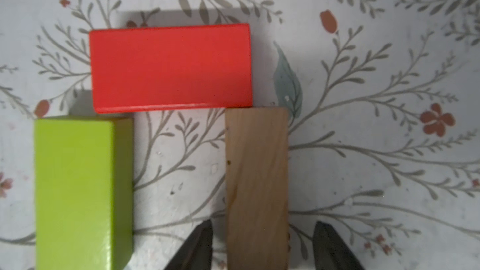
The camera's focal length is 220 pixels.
the red block seen at 170,68 distance along gripper axis (meters) ... 0.018
the red block seen at 170,68 up/down from approach axis (gripper frame) (meters; use signs: + is up) ... 0.063
fingertip-to-tan wooden block seen at 257,206 distance (meters) ... 0.019
gripper-frame up/down to the lime green block seen at 77,199 (meters; count up as positive) ... 0.020
required lateral move for the lime green block seen at 77,199 ... left
camera-to-lime green block seen at 77,199 distance (meters) ... 0.086
the red block seen at 170,68 lateral offset from the jaws (meters; positive means left) ... 0.037
